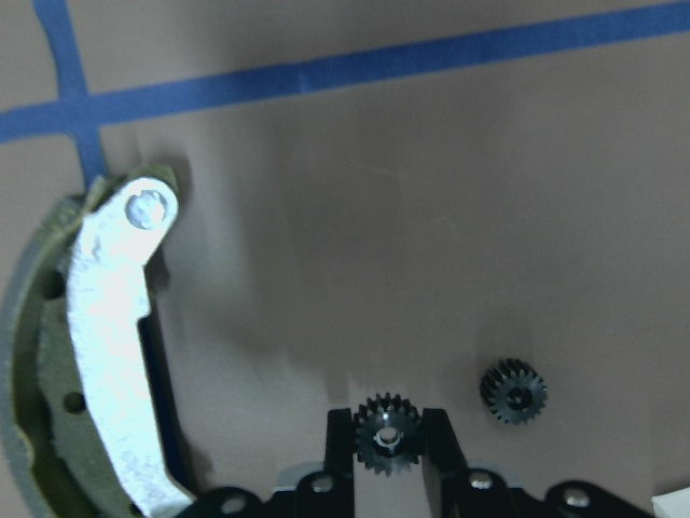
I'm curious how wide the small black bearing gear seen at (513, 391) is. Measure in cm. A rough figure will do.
About 2 cm across.

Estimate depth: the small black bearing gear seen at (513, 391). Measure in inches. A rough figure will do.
Depth: 7 in.

